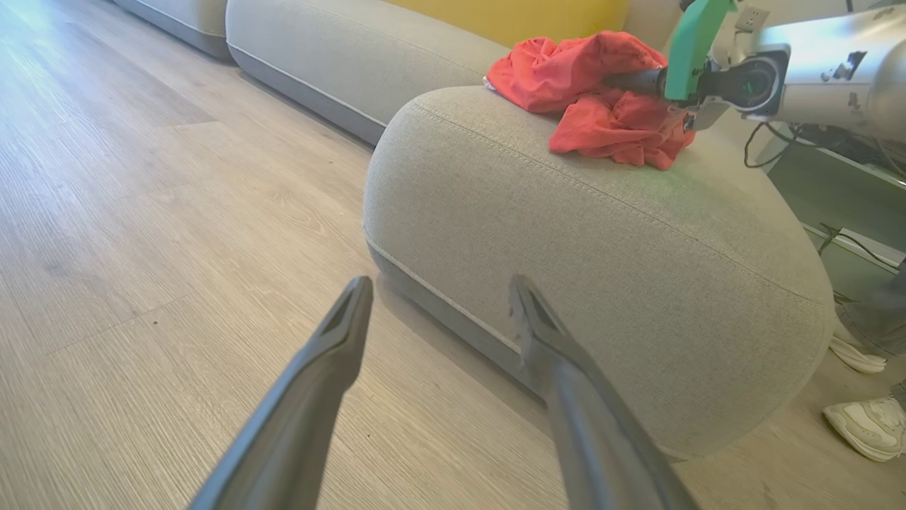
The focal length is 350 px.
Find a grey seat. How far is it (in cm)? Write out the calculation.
Pixel: (601, 247)
Opposite edges: (377, 146), (823, 356)
Apparent size = √((823 - 377)² + (356 - 146)²) = 493 px
Physical size ≈ 55.7 cm
Depth = focal length × physical size / apparent size = 350 × 55.7 / 493 = 39.5 cm
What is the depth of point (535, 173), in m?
0.394
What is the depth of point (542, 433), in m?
0.497
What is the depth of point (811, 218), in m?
1.288
